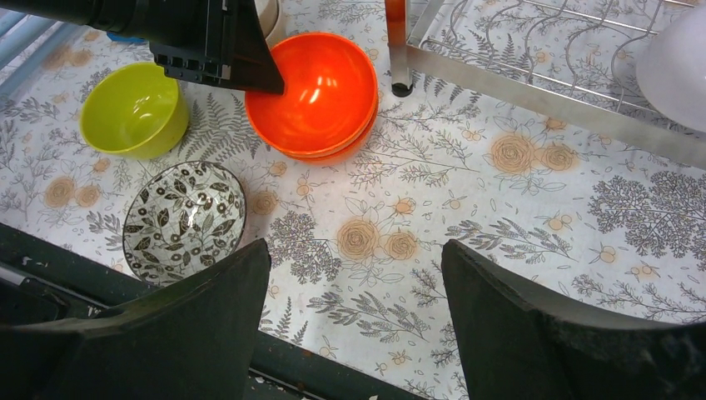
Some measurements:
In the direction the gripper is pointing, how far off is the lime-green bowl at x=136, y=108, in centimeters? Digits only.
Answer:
27.2
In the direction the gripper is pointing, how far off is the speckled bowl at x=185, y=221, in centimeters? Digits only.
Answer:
13.6
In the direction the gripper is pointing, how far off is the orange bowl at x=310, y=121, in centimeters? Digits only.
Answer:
20.2
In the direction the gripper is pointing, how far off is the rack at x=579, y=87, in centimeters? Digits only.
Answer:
23.7
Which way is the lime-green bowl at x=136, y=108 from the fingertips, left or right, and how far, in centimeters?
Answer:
left by 25.8
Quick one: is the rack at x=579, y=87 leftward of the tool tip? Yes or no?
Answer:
no
